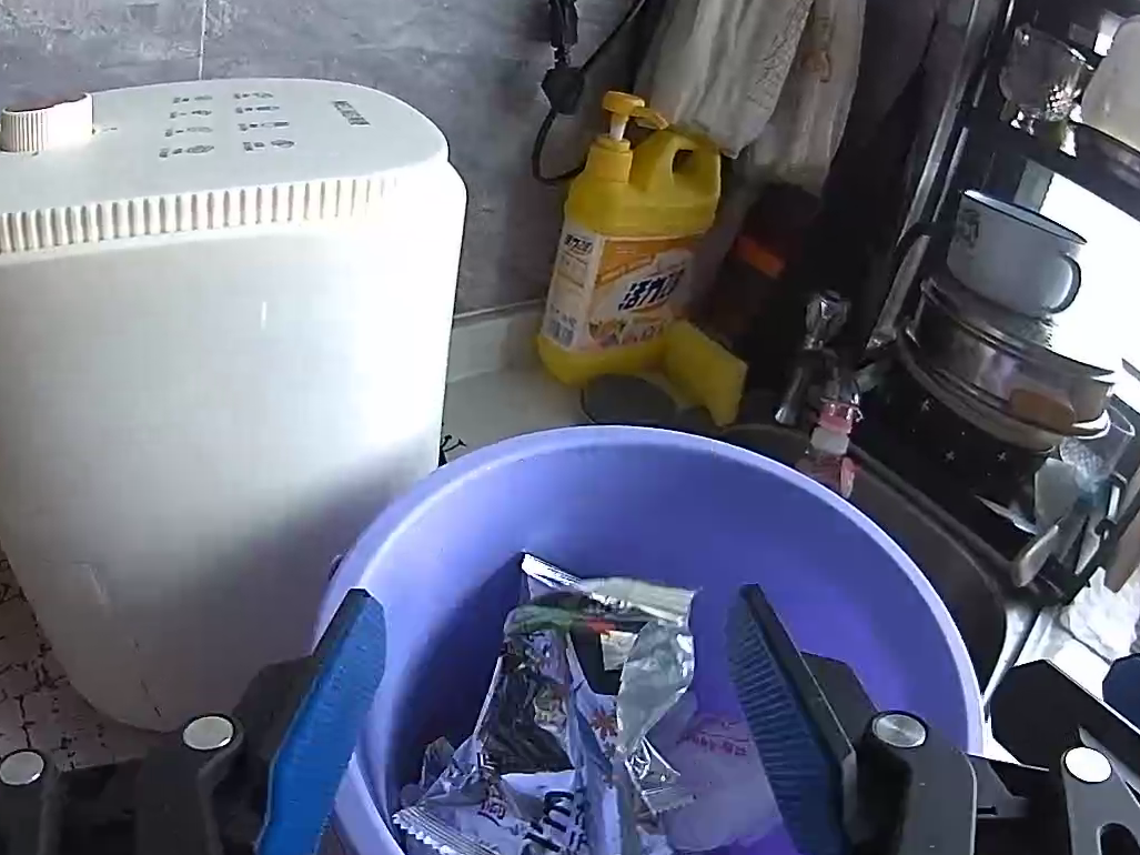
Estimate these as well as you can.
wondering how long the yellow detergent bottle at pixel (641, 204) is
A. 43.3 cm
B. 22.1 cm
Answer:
B. 22.1 cm
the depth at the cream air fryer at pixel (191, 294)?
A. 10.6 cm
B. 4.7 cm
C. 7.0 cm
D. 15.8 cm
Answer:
D. 15.8 cm
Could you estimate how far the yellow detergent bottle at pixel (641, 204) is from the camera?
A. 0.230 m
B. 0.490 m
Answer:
B. 0.490 m
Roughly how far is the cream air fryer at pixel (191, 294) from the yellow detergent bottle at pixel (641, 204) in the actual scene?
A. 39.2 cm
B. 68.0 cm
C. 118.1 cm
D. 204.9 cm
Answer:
A. 39.2 cm
